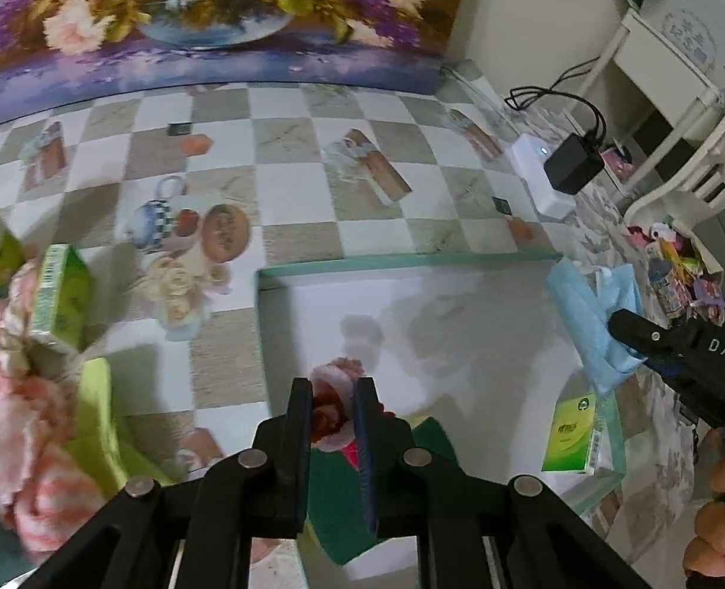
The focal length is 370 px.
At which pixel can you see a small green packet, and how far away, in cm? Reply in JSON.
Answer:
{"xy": [576, 434], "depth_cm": 23.9}

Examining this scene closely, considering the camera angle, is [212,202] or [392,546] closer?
[392,546]

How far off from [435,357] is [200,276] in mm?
185

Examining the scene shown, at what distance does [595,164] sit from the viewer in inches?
12.87

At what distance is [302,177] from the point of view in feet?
1.01

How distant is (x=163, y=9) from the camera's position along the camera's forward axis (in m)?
0.25

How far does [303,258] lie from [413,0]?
1.111 feet

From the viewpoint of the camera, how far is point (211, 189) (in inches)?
10.94

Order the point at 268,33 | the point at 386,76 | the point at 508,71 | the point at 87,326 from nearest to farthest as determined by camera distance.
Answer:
the point at 87,326, the point at 268,33, the point at 386,76, the point at 508,71

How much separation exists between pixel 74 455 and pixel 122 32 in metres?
0.40

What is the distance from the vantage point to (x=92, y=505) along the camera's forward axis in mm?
132

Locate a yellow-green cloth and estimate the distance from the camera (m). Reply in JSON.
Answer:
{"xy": [96, 416], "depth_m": 0.177}

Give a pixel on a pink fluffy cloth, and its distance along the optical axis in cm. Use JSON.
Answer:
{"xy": [28, 422], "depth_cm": 12.5}

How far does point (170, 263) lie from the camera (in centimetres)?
24.3

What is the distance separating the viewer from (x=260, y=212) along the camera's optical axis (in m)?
0.28

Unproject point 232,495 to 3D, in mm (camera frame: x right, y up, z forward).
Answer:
(-26, -42, 63)

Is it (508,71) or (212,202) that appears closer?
(212,202)

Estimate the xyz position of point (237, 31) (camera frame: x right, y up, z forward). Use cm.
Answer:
(-12.7, 28.7, 30.0)

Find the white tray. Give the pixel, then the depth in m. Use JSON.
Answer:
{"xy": [265, 316], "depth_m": 0.244}

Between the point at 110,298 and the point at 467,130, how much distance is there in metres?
0.43

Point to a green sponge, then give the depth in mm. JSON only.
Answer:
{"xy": [339, 487], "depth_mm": 183}

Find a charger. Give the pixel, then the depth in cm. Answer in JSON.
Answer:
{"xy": [561, 174], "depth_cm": 36.0}

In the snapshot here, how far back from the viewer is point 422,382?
25.6 centimetres
